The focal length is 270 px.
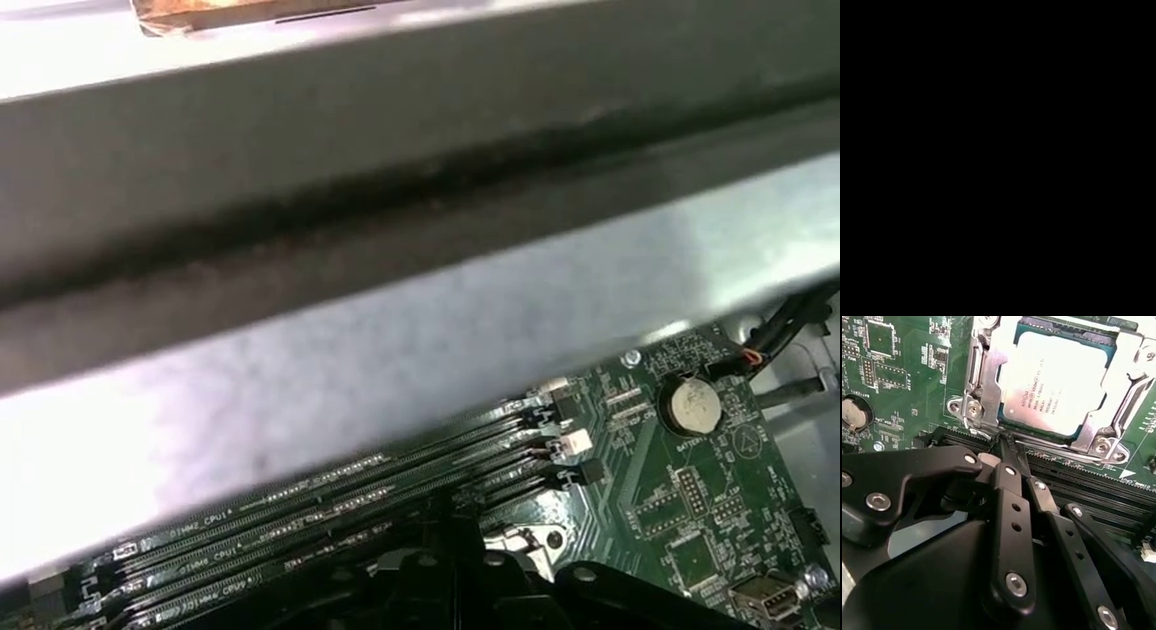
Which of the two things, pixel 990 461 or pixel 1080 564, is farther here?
pixel 990 461

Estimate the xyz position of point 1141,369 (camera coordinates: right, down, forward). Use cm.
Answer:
(6.1, -4.4, 11.7)

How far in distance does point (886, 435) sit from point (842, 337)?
62mm

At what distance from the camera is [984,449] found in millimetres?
164

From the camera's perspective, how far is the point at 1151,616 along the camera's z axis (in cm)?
7.9

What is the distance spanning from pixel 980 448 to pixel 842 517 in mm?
105

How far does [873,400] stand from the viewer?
16.5 cm

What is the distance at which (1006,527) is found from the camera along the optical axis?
0.265 feet

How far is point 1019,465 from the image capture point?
140 millimetres

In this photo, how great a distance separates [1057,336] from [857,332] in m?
0.106

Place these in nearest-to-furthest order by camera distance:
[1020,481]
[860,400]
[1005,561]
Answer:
1. [1005,561]
2. [1020,481]
3. [860,400]

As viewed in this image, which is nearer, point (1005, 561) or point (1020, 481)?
point (1005, 561)

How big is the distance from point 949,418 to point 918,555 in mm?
107

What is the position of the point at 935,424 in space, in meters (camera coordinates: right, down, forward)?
(-0.039, -0.030, 0.165)

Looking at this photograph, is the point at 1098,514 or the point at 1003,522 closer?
the point at 1003,522

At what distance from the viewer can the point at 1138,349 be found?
112 millimetres

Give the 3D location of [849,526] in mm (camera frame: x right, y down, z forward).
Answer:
(-37, 13, 66)

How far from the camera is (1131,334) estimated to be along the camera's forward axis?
10.9 cm

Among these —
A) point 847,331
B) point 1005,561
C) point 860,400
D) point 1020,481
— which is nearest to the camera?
point 1005,561

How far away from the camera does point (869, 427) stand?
179mm

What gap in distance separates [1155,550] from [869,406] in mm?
196

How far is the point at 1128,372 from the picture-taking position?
0.386 ft
